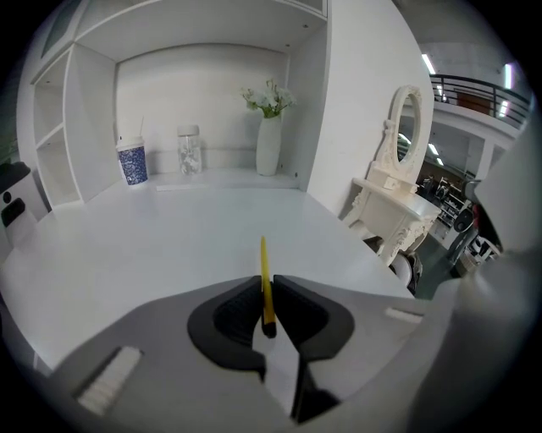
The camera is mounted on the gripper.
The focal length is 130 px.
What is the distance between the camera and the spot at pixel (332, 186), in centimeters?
around 70.0 cm
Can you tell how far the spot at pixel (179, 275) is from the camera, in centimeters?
around 11.5 cm
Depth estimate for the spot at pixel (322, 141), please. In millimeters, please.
around 534 mm
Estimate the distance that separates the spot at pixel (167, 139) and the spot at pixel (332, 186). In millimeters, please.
around 844 mm
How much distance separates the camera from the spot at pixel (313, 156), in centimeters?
around 31.0 cm
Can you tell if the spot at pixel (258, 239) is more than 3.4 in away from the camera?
yes
